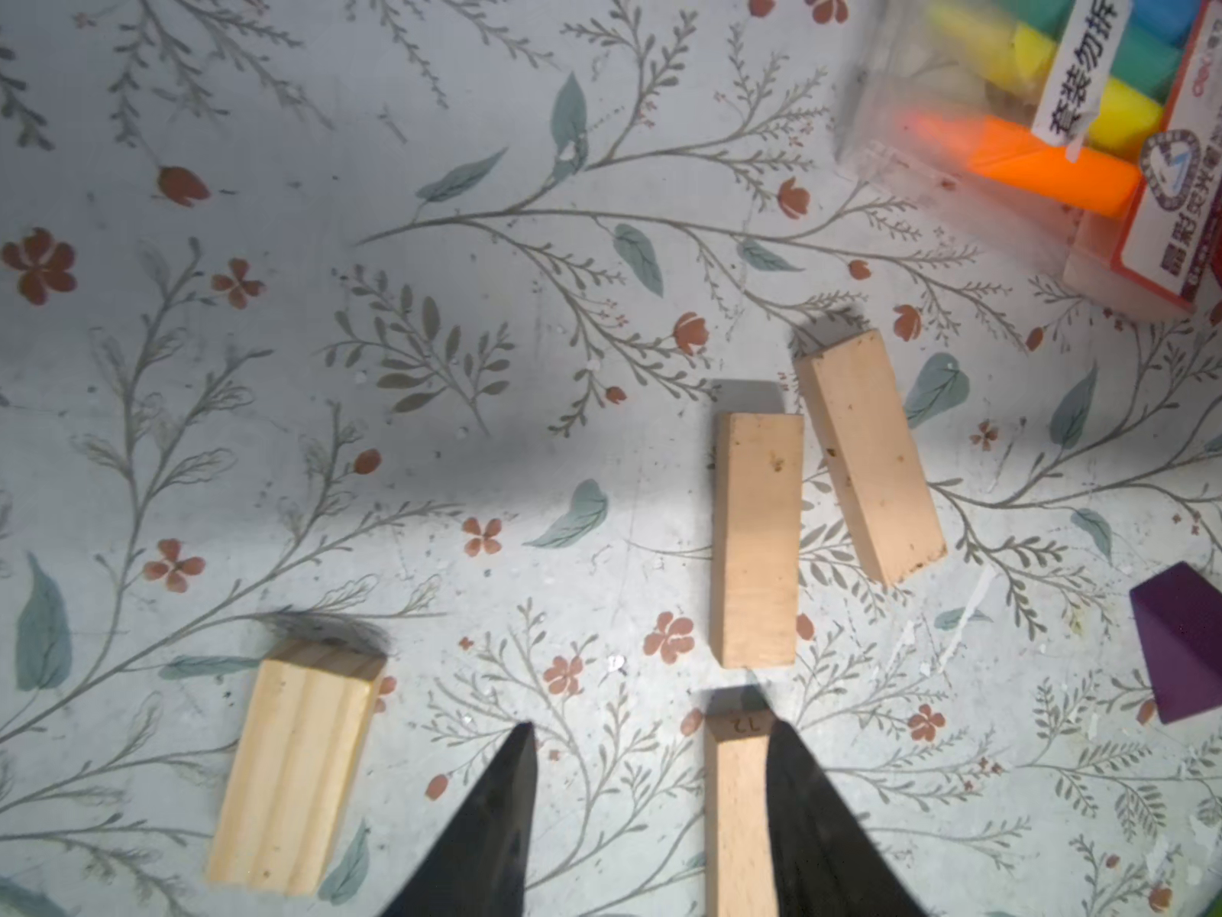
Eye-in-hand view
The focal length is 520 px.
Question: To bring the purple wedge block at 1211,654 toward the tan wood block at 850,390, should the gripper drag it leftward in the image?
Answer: yes

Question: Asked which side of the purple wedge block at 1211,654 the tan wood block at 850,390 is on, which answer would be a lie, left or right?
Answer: right

